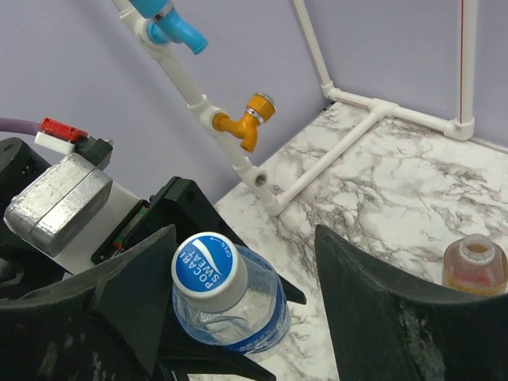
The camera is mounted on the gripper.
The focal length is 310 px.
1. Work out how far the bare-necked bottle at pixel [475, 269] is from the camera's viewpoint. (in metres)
~0.33 m
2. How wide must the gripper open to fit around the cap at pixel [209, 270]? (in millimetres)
~35 mm
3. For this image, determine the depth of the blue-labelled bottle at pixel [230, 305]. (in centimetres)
~13 cm
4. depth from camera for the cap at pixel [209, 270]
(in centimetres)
~13 cm
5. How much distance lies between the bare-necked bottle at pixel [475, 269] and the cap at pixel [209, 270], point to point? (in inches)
~13 in
